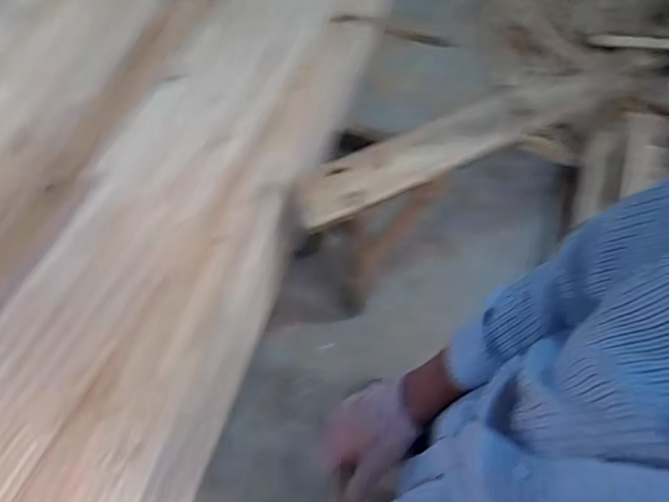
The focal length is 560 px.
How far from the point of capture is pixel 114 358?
1095 mm

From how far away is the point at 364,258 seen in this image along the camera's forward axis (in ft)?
5.202

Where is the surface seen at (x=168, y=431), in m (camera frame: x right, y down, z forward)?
(-0.355, 0.385, 1.189)

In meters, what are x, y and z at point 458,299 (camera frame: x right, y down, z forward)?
(0.382, 0.148, 1.711)

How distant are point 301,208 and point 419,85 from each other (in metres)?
0.763

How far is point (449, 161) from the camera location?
139.6 cm

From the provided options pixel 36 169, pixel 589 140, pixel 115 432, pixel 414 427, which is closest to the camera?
pixel 414 427

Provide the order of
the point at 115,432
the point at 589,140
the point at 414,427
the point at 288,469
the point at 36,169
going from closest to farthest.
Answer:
the point at 414,427, the point at 115,432, the point at 36,169, the point at 288,469, the point at 589,140

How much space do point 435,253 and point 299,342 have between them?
489mm

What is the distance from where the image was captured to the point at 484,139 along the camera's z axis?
1.419 meters

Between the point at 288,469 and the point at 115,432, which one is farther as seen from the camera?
the point at 288,469

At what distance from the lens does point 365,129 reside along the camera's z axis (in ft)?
6.044

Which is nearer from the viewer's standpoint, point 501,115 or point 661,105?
point 501,115

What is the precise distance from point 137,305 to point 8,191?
379mm

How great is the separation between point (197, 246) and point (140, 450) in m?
0.432

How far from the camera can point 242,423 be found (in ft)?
4.731

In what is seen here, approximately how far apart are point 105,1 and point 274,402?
4.212ft

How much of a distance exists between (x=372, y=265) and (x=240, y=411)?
0.543 m

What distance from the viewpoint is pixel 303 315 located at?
163.0 centimetres

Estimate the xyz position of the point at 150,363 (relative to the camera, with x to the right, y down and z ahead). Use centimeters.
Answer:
(-38.3, 23.5, 116.1)

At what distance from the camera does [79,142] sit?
135.8cm

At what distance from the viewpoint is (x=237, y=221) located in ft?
4.071
